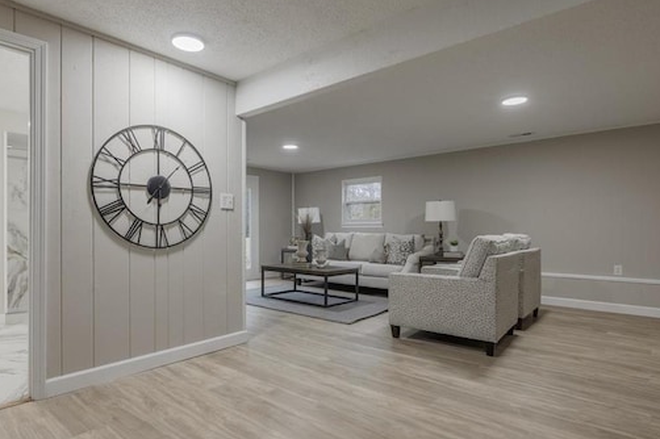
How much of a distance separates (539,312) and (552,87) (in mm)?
2571

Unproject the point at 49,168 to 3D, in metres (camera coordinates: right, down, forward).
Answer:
(-1.61, -0.29, 2.10)

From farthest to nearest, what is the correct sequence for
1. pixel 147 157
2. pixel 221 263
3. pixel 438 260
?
pixel 438 260 > pixel 221 263 > pixel 147 157

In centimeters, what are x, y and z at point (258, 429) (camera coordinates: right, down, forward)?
(-35, 100, 179)

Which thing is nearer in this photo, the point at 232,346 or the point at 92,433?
the point at 92,433

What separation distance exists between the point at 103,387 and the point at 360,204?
5331mm

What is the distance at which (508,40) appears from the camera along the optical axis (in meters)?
2.30

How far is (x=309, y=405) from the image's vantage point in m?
2.05

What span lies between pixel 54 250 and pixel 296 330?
212 cm

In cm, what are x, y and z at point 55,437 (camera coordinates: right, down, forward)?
(-126, 100, 167)

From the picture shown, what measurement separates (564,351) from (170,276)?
3.06m

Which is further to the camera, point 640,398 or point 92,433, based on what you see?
point 640,398

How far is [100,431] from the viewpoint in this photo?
172 cm

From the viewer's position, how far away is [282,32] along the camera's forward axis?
7.79ft

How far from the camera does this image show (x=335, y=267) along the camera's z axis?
16.9 ft

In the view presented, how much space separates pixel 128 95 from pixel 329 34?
1362 mm

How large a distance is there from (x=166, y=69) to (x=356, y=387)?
249 centimetres

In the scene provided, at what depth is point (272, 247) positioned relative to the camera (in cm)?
748

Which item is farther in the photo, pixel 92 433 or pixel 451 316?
pixel 451 316

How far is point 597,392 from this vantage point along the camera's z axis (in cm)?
231

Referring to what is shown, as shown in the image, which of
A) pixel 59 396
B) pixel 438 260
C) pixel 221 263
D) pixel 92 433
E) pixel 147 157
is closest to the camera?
pixel 92 433

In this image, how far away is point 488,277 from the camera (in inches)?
115

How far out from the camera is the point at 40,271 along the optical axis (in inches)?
80.4
